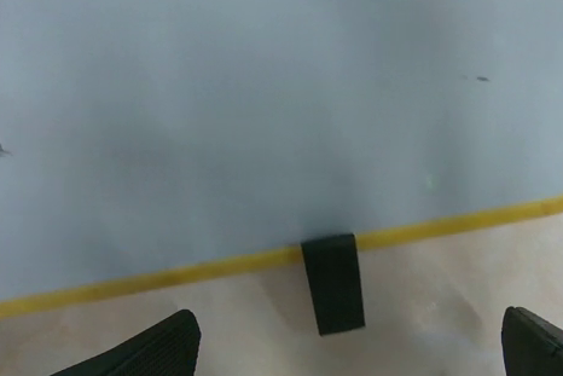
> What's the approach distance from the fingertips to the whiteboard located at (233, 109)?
Around 0.050 metres.
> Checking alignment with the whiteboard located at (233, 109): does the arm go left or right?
Left.
